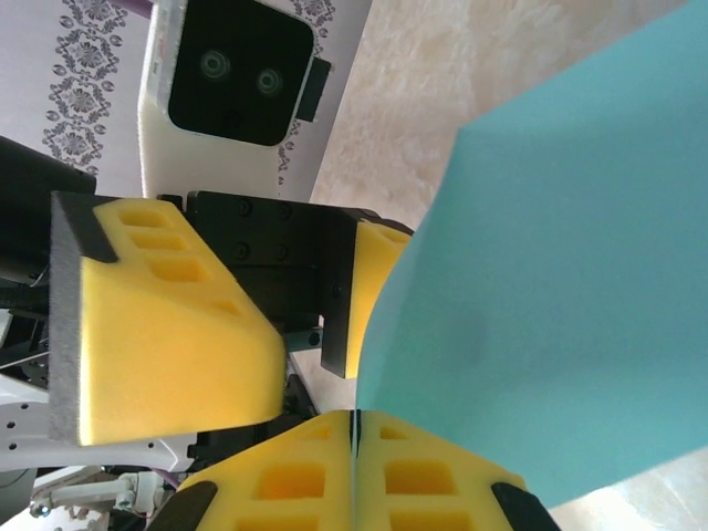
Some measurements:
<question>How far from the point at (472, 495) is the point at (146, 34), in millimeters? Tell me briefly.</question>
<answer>Roughly 701 mm in a straight line.</answer>
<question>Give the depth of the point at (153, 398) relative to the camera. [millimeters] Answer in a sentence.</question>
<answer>That's 76 mm.</answer>
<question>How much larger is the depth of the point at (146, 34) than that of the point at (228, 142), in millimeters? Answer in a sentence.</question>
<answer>The point at (146, 34) sits 440 mm further back.</answer>
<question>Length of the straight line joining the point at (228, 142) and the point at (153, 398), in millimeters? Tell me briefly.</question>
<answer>Just about 97 mm.</answer>
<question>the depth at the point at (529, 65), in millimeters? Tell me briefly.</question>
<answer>Around 333 mm.</answer>
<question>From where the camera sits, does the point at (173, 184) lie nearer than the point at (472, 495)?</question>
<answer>No.</answer>
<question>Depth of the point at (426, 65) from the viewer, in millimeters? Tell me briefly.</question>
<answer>466 mm from the camera.</answer>
